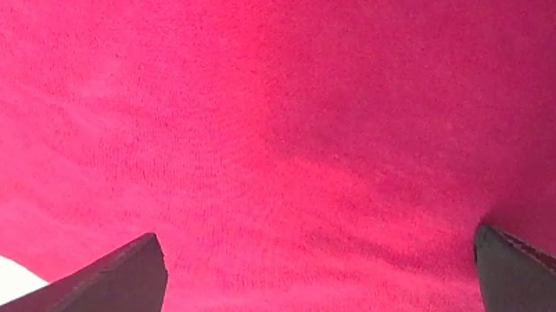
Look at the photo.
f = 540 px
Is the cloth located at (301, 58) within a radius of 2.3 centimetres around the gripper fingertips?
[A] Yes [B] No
B
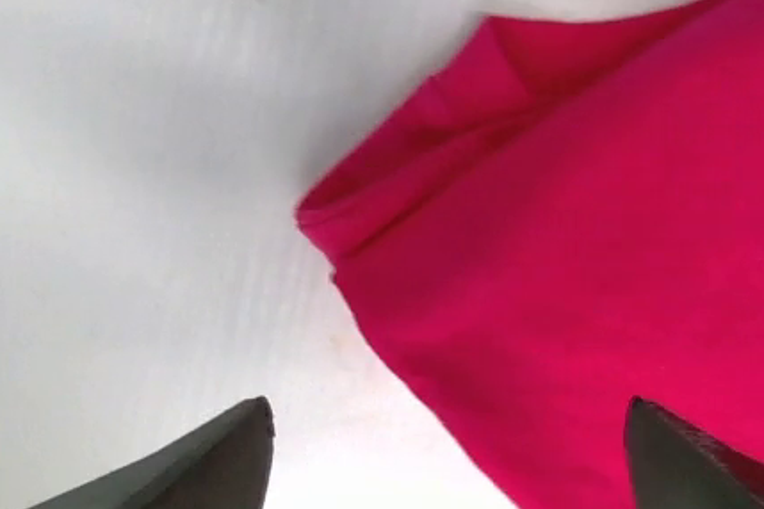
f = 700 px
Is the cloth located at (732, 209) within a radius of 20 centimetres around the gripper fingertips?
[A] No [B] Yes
B
